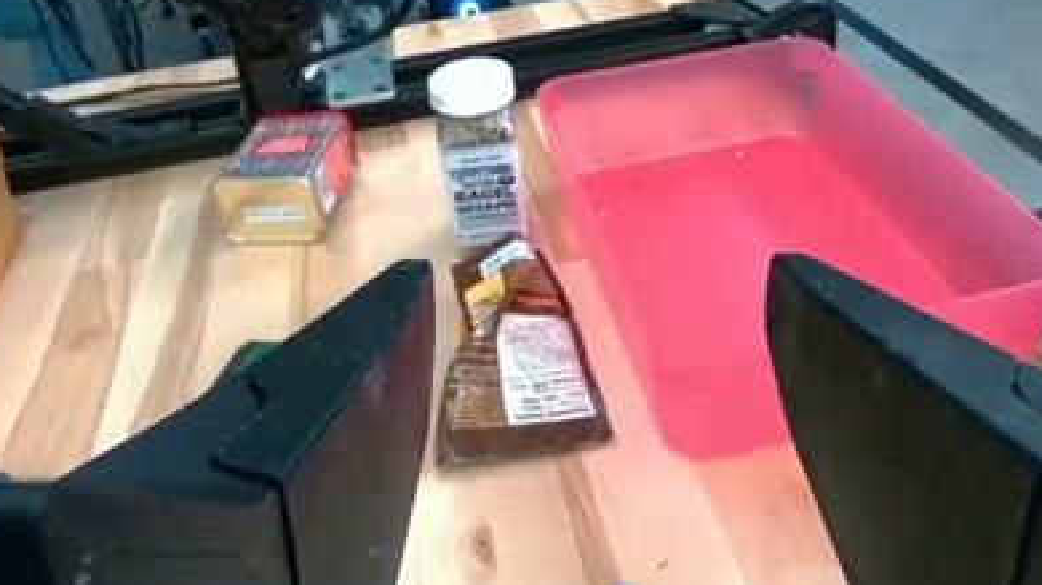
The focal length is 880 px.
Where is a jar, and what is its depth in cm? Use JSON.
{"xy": [471, 84], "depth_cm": 47.9}
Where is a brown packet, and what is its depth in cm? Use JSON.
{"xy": [525, 404], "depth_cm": 40.9}
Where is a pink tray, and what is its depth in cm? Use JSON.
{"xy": [738, 153], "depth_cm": 59.6}
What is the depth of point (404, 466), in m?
0.090
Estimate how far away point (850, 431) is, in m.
0.092
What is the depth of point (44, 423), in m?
0.430
